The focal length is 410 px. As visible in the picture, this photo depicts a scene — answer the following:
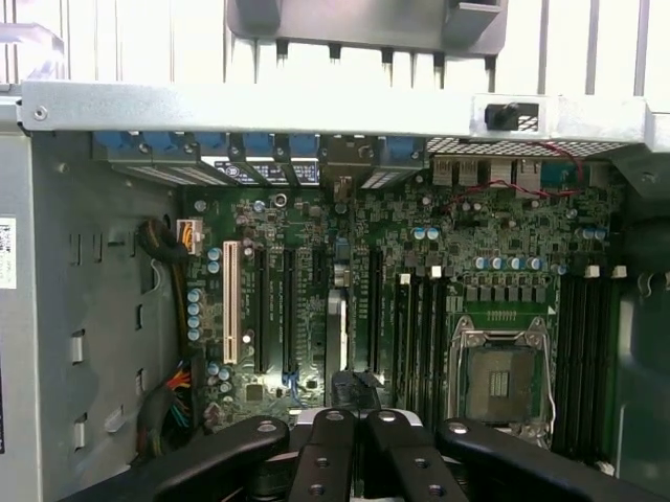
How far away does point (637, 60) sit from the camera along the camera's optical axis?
0.318 meters

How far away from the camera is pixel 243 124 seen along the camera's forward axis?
14.4 centimetres

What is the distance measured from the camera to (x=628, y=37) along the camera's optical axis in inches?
12.47

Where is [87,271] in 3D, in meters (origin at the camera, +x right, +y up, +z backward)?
(-0.111, -0.007, -0.184)

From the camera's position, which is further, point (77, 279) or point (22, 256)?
point (77, 279)

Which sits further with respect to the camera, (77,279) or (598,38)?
(598,38)

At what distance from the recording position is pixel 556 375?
310 mm

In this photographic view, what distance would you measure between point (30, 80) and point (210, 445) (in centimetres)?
13.8

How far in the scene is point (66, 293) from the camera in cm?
17.0

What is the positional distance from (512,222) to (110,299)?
0.257m

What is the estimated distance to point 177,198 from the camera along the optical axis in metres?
0.293

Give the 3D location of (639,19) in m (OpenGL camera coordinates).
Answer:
(0.236, 0.184, -0.317)

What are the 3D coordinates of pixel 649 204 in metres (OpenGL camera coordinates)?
(0.215, 0.035, -0.278)

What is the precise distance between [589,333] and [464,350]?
0.096m

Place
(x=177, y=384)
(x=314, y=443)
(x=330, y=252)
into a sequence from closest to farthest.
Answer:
(x=314, y=443) < (x=177, y=384) < (x=330, y=252)

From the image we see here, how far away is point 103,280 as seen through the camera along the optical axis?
199 mm

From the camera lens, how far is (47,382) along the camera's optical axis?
6.21 inches

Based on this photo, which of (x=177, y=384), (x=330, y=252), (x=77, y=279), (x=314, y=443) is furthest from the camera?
(x=330, y=252)

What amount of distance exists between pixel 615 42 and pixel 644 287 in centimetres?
19.0

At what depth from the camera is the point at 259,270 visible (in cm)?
29.3

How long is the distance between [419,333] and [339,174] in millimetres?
147

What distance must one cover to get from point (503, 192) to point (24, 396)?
0.298 meters
